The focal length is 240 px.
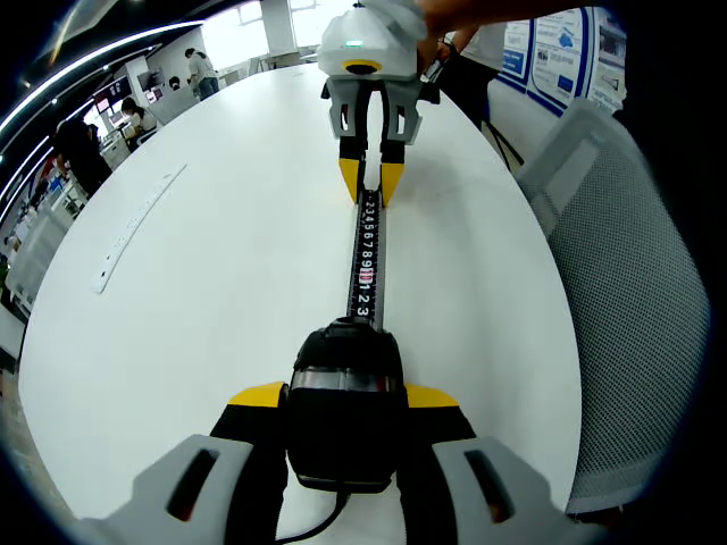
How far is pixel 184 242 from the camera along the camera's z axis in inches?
9.08

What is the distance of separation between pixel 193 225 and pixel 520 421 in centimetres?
38.5

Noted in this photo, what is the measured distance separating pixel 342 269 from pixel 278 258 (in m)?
0.060

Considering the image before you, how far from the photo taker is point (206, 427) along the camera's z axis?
128mm

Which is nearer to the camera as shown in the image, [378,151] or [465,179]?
[465,179]

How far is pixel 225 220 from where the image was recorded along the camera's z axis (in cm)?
24.3

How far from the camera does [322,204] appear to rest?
24.5cm

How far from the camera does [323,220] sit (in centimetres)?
23.1

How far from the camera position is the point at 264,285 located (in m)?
0.193

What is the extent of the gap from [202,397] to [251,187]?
0.247 meters

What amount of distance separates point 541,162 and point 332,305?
0.336 metres

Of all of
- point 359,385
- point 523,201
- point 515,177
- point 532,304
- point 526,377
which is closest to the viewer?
point 359,385

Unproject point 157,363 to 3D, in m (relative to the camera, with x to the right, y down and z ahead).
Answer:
(-0.178, 0.078, 0.153)

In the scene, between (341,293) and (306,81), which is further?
(306,81)

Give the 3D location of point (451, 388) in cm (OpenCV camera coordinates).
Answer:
(6.8, 7.7, 14.3)

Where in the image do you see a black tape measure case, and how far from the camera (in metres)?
[343, 397], 0.072 metres

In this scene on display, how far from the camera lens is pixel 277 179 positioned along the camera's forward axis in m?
0.279

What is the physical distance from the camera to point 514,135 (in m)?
1.792
